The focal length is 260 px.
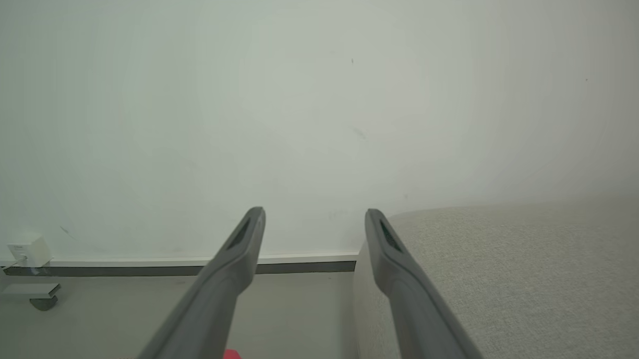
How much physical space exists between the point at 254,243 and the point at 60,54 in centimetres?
80.8

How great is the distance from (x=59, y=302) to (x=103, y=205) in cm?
34.3

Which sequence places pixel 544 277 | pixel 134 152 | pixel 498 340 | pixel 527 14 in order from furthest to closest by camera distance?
1. pixel 134 152
2. pixel 527 14
3. pixel 544 277
4. pixel 498 340

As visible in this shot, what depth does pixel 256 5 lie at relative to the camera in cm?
53.8

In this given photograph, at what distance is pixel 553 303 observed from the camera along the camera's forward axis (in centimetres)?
23.3

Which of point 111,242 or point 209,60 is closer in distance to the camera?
point 209,60

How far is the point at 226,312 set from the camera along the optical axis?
7.0 cm

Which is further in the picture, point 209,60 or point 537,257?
point 209,60

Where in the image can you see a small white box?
(29, 251)

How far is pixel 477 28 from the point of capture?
1.793ft

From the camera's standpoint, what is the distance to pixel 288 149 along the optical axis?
2.127 feet

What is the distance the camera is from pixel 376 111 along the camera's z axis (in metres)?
0.613

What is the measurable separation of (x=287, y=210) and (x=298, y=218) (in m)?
0.040

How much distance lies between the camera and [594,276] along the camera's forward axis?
25.1 centimetres

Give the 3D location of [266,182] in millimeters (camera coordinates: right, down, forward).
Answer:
(-143, 7, 683)

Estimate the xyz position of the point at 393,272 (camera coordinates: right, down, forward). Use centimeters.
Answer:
(2.3, 2.9, 7.7)

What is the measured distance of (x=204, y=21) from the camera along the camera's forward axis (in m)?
0.549

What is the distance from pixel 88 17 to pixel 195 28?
23.9cm
